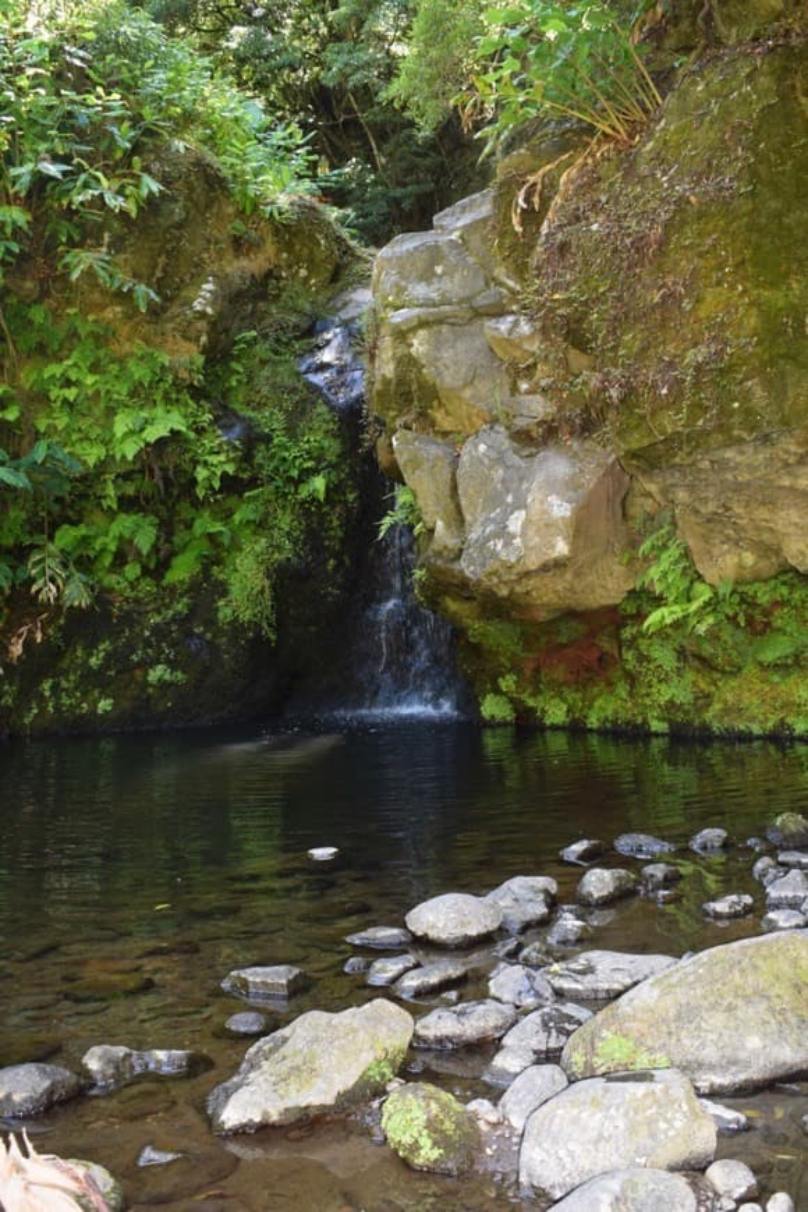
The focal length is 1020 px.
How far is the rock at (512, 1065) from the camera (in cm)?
303.9
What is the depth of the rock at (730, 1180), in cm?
234.0
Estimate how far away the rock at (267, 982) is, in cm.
372.3
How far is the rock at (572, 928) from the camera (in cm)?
407.0
